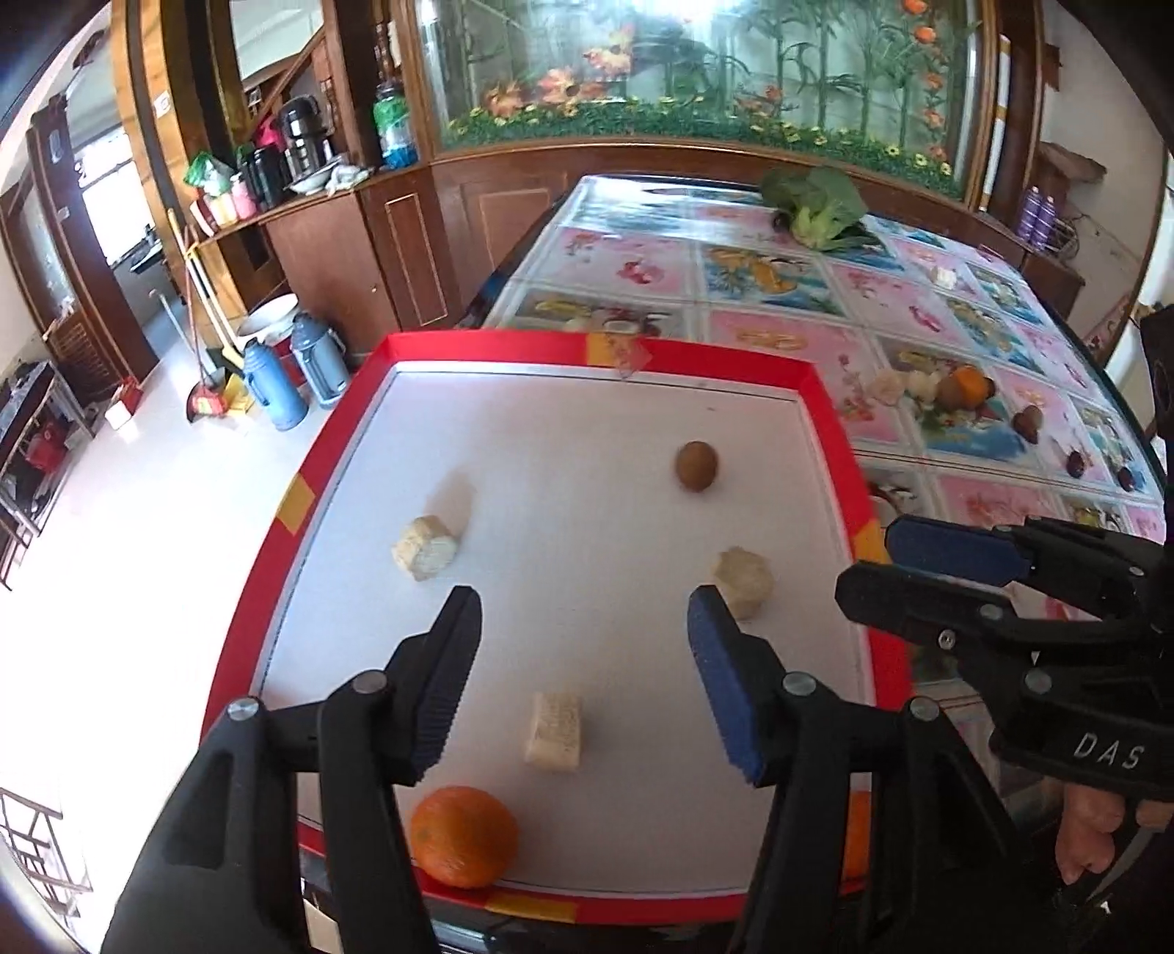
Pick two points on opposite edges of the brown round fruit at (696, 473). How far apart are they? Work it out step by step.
Real size ≈ 2.2 cm
Endpoints: (696, 441), (696, 492)
Size in the image = 492 - 441 = 51 px
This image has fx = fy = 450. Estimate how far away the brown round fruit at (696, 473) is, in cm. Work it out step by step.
Distance = focal length · real size / size in the image = 450 · 2.2 / 51 = 19.4 cm
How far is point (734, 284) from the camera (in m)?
0.35
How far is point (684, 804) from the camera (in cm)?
12.1
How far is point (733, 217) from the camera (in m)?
0.47
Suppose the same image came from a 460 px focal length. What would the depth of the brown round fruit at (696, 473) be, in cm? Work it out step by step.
Distance = focal length · real size / size in the image = 460 · 2.2 / 51 = 19.8 cm
